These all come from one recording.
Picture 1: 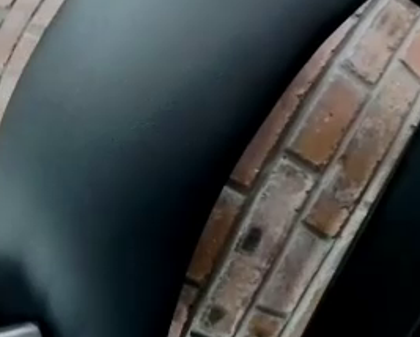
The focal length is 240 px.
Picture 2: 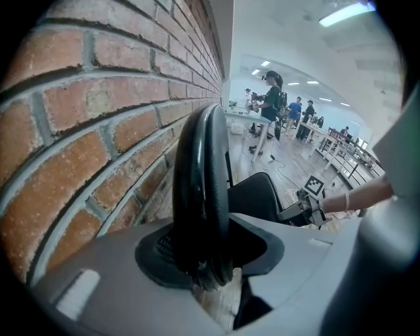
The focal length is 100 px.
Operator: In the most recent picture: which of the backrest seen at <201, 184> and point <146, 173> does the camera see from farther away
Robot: Farther: point <146, 173>
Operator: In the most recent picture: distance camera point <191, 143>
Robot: 8.0 centimetres or so.
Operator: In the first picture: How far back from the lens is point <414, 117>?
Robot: It's roughly 23.7 centimetres from the lens.
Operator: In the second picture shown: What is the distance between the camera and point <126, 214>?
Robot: Somewhere near 12.9 centimetres.
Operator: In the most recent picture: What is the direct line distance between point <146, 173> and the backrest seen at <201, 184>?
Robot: Roughly 15.9 centimetres in a straight line.
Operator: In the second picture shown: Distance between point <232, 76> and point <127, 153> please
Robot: Straight line: 268.8 centimetres.
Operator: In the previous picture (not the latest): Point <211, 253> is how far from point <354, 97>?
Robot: It comes to 24.0 centimetres.
